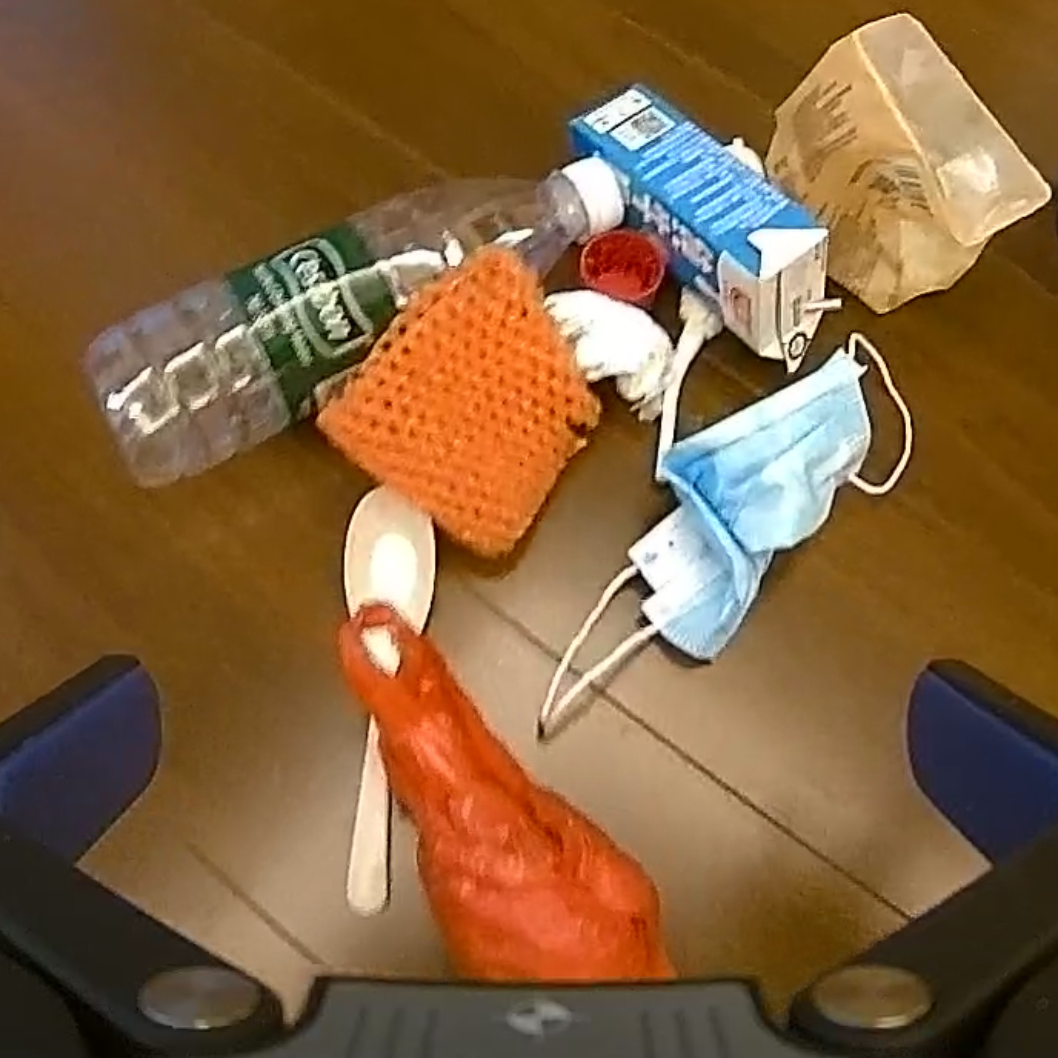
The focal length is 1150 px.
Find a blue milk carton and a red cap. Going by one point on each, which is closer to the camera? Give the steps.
Blue milk carton: pixel (740, 243), depth ~ 44.2 cm
Red cap: pixel (622, 263), depth ~ 49.7 cm
Comparison: 44.2 < 49.7
Answer: blue milk carton
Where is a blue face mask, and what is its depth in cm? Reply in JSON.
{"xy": [758, 479], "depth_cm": 41.8}
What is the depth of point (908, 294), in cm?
49.9
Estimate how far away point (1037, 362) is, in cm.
50.7
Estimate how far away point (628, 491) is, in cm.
46.3
